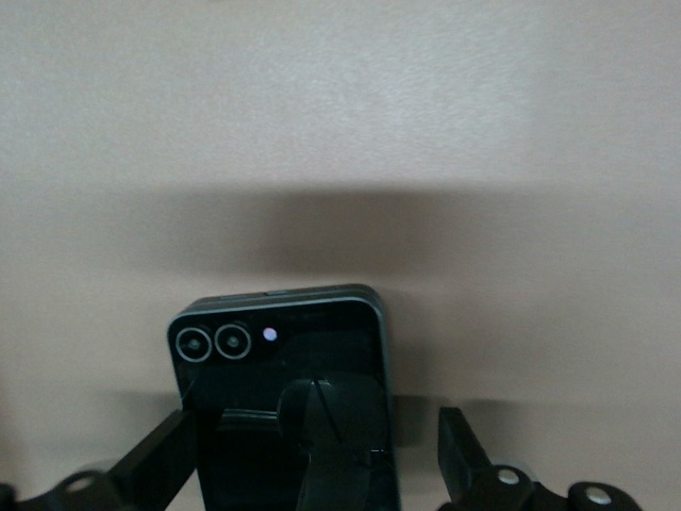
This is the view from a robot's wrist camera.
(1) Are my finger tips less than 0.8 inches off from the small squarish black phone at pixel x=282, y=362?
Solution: No.
